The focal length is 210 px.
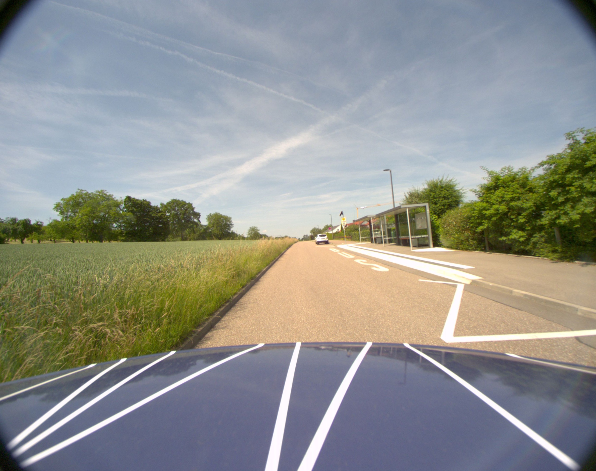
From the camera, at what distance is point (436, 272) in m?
6.76

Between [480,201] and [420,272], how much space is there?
4.23 m

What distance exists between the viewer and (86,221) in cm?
4790

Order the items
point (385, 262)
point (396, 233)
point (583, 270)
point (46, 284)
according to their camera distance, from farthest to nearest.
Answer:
point (396, 233) → point (385, 262) → point (583, 270) → point (46, 284)

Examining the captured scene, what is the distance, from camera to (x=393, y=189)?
16903 mm

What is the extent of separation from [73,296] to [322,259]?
11.7 metres

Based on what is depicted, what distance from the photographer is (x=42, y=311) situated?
226cm

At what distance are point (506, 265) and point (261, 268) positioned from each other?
904cm

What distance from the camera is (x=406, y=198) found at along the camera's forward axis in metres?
14.6

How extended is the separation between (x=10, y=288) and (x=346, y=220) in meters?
23.2

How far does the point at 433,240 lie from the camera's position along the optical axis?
12319 mm

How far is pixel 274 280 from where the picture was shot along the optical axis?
318 inches

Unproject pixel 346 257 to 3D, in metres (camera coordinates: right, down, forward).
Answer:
(3.18, 1.31, 14.10)

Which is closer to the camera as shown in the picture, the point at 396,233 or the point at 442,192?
the point at 442,192

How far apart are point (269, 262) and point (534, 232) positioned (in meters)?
10.7

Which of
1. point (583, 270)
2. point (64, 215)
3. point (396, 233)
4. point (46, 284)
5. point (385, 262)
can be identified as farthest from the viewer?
point (64, 215)

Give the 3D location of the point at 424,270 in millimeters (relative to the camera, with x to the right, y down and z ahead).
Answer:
(4421, 1148, 7373)

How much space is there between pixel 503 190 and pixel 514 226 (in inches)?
53.3

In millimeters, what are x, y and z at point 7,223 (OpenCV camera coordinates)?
(-85131, -4228, 60986)

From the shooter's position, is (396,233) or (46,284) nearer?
(46,284)

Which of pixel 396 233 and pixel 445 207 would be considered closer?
pixel 445 207

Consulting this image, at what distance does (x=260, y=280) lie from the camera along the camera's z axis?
8.19 metres

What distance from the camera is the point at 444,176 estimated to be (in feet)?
44.1
